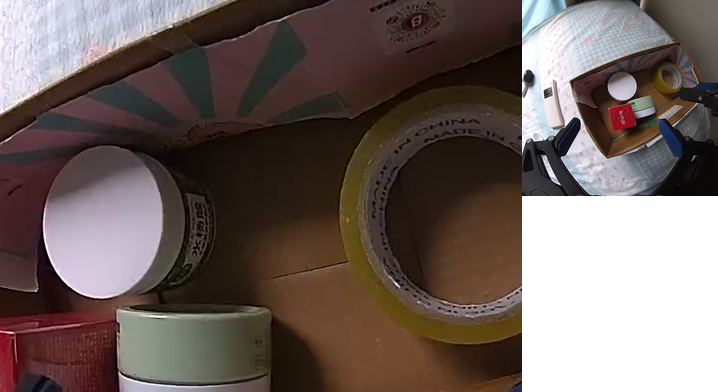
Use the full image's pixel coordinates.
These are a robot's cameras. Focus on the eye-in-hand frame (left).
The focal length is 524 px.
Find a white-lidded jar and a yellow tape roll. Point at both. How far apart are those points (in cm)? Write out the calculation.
White-lidded jar: at (111, 220), depth ~ 22.0 cm
Yellow tape roll: at (469, 214), depth ~ 21.8 cm
Difference in the image plane ~ 15.6 cm
Depth difference = 22.0 - 21.8 = 0.2 cm
Straight-line distance = sqrt(difference in the image plane**2 + depth difference**2) = sqrt(15.6**2 + 0.2**2) = 15.6 cm
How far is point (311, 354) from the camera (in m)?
0.242
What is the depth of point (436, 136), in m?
0.204
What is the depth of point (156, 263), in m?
0.214
